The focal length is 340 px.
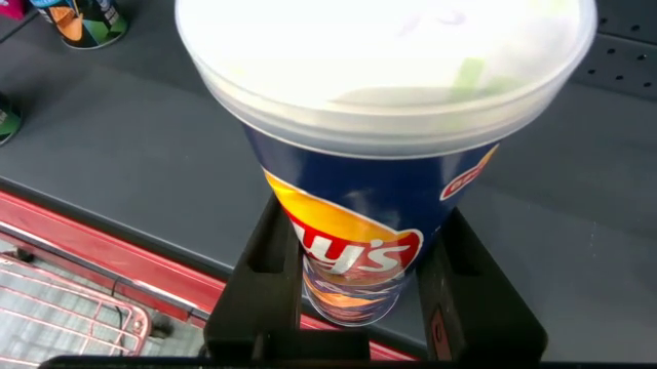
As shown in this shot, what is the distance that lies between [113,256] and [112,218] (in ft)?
0.10

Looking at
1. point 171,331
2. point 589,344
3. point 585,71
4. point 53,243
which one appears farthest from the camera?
point 171,331

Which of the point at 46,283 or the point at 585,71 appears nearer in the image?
the point at 585,71

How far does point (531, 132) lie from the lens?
0.31m

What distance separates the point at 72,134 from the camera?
292 millimetres

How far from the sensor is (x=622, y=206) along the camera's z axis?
27.5 cm

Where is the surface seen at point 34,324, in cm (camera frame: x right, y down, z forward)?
(-87.4, 41.5, 100.4)

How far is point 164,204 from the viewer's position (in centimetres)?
26.1

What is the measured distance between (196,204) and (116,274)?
8.1cm

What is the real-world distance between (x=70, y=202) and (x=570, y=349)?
36.7 centimetres

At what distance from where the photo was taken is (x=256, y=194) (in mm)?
269

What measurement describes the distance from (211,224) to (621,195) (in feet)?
1.08

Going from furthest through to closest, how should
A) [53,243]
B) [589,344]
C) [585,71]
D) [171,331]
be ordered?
[171,331], [585,71], [53,243], [589,344]

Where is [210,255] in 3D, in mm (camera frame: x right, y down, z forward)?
(-84, 51, 240)

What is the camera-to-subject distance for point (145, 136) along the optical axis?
29.4 centimetres

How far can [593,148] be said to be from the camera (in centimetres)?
30.4

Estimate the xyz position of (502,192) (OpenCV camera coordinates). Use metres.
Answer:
(0.141, 0.006, 0.277)

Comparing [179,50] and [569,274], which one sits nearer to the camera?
[569,274]

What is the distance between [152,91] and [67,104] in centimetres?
7.4

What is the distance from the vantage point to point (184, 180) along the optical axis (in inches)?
10.72

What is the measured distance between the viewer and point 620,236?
26.1 centimetres

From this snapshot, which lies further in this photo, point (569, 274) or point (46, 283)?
point (46, 283)

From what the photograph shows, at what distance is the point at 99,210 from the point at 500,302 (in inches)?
10.98
